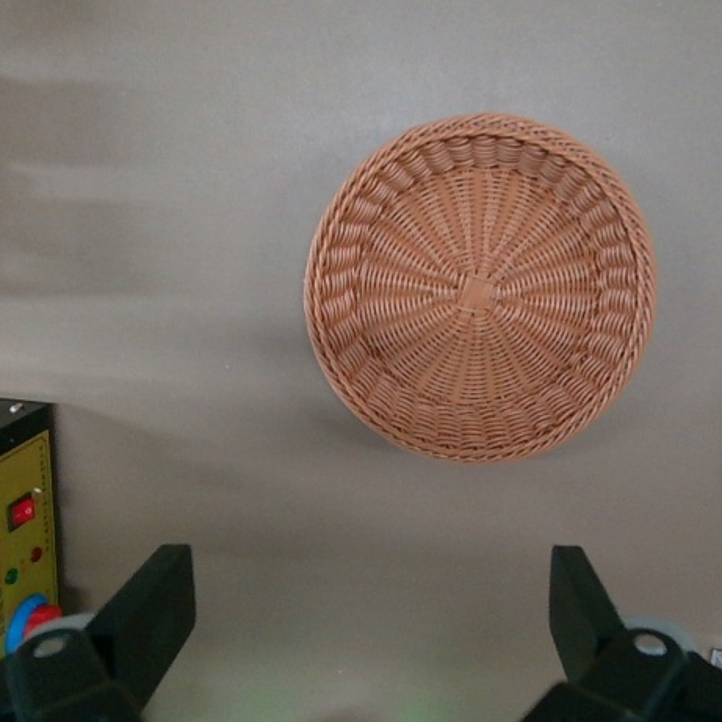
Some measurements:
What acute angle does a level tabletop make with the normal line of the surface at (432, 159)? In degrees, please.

34 deg.

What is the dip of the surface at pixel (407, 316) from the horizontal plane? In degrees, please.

5 deg.

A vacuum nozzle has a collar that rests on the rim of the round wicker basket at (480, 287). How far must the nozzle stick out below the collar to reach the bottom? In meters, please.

0.06 metres.

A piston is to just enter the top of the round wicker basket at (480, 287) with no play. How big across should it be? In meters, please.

0.27 metres.

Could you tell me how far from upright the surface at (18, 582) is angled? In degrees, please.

1 deg.

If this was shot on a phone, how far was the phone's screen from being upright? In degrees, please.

76 deg.

